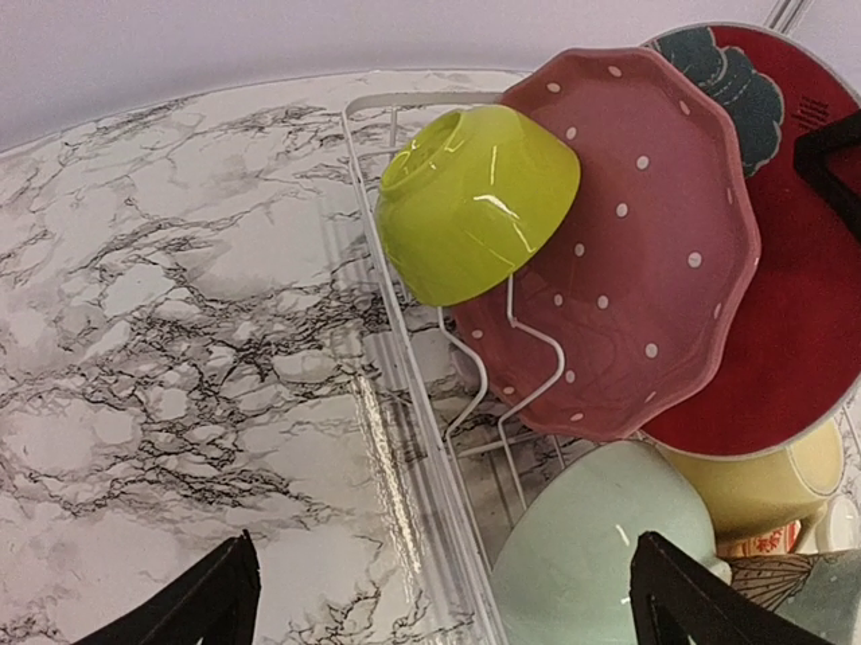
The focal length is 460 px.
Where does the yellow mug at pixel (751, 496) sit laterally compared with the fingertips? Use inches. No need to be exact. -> right by 6
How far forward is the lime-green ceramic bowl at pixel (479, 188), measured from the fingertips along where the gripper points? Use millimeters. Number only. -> 130
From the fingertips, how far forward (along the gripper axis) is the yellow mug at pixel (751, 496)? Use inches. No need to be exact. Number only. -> 3
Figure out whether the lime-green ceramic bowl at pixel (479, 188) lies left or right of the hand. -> right
